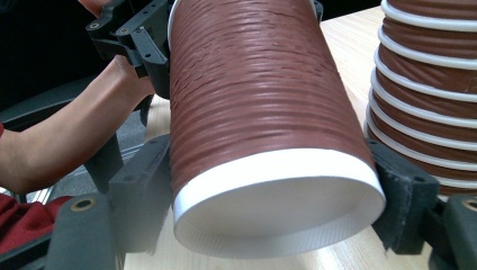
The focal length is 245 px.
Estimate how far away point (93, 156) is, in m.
0.401
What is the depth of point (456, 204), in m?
0.060
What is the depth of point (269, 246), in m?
0.083
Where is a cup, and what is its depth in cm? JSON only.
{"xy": [253, 113], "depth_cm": 5.9}
